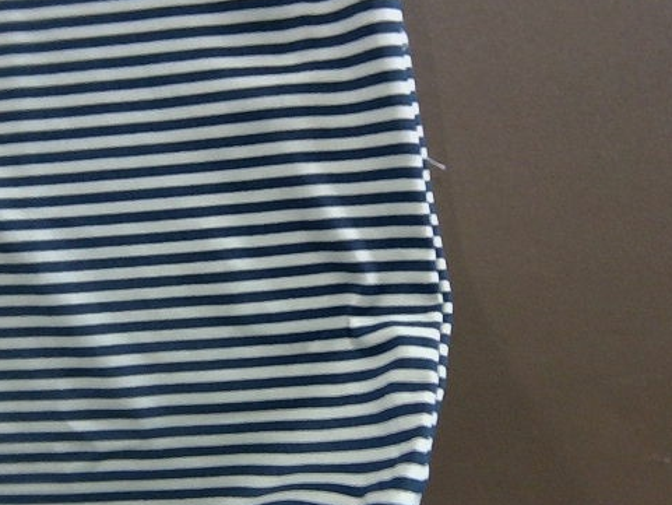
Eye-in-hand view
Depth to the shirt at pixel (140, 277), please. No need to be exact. About 19 centimeters
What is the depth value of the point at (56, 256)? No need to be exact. About 19 centimeters
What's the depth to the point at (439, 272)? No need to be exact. About 18 centimeters
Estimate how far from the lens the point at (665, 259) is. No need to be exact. About 19 centimeters
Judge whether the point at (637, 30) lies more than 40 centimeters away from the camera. No
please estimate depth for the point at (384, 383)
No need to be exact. About 18 centimeters
